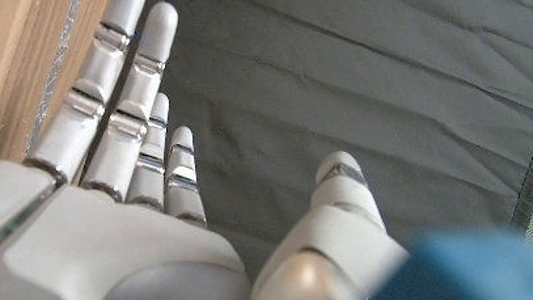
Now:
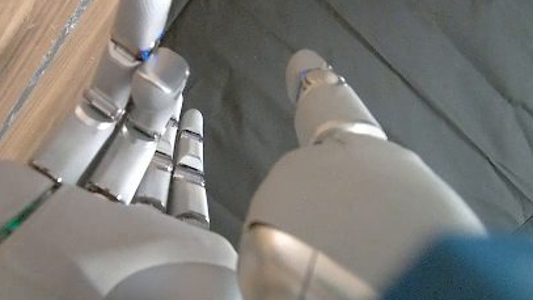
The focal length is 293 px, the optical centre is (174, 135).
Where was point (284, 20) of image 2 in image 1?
[241, 38]
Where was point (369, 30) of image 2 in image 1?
[320, 17]
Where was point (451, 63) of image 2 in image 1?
[403, 17]
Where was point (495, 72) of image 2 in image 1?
[445, 10]
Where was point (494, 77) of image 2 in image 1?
[447, 15]
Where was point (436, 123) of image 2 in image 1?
[416, 74]
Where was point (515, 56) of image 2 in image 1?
out of view
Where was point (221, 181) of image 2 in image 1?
[239, 211]
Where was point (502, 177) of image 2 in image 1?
[499, 99]
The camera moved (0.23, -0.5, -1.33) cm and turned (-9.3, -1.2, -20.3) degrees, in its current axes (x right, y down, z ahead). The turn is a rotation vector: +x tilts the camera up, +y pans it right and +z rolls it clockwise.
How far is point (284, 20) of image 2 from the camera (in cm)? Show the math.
In image 1: (241, 38)
Lens distortion: small, but non-square pixels can throw off triangulation
Depth: about 50.1 cm
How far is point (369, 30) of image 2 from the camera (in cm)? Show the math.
In image 1: (320, 17)
Lens distortion: small, but non-square pixels can throw off triangulation
Depth: about 49.9 cm
